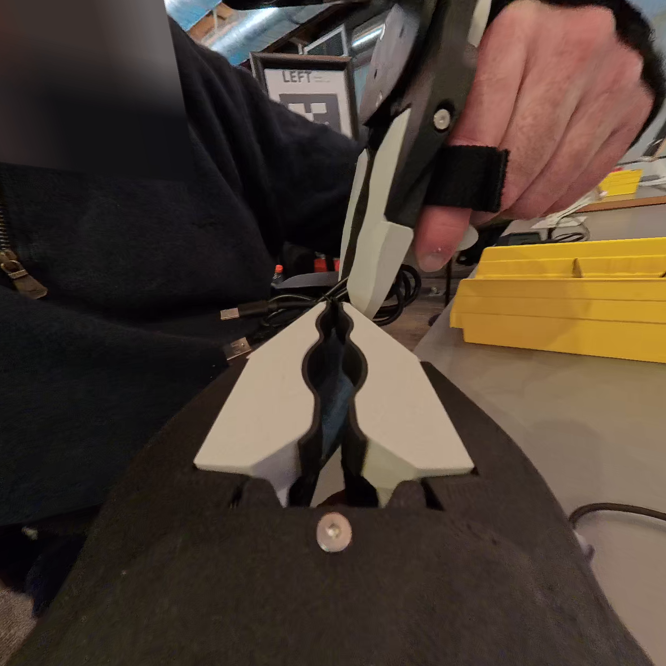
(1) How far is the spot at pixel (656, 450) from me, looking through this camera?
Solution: I'd say 0.24 metres.
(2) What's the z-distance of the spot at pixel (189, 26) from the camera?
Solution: 2.93 metres or so.
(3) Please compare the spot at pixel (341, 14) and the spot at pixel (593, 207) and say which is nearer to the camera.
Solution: Going with the spot at pixel (593, 207).
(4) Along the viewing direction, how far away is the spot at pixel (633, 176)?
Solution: Maybe 1.44 metres.
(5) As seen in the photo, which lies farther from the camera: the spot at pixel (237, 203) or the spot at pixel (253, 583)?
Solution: The spot at pixel (237, 203).
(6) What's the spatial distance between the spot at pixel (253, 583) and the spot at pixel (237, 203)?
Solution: Around 0.31 metres, point to point.
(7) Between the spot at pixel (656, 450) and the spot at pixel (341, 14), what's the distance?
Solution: Straight line: 5.57 metres.
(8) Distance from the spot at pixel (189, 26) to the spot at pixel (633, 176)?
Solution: My estimate is 4.03 metres.
